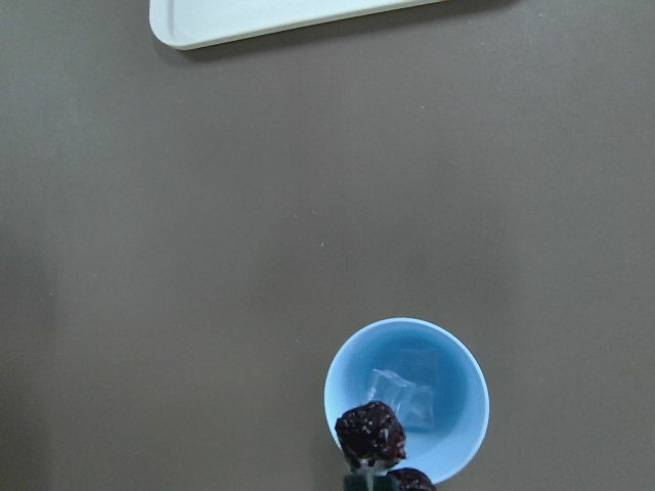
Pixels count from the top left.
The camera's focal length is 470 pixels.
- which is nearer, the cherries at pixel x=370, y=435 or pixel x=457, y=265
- The nearer one is the cherries at pixel x=370, y=435.
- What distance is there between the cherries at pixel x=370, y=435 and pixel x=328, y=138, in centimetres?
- approx 23.5 cm
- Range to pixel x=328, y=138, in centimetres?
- 34.3 cm, roughly.
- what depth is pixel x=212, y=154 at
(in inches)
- The camera is 14.2 in from pixel x=212, y=154.
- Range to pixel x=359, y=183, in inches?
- Pixel x=359, y=183 sits about 13.0 in away.
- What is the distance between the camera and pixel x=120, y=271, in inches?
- Depth: 14.3 in.
